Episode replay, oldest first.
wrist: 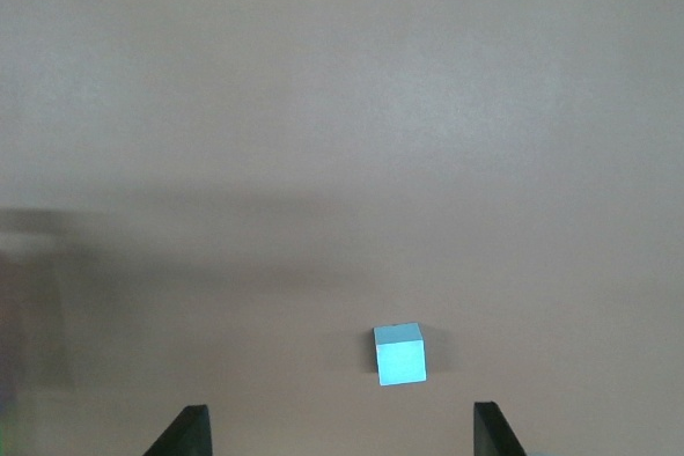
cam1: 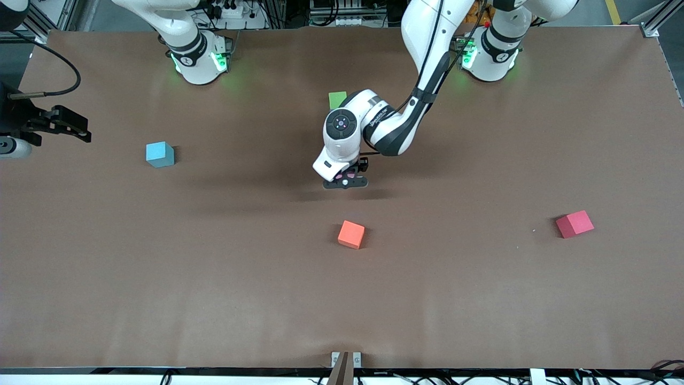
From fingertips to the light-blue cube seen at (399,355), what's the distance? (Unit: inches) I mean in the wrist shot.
17.0 inches
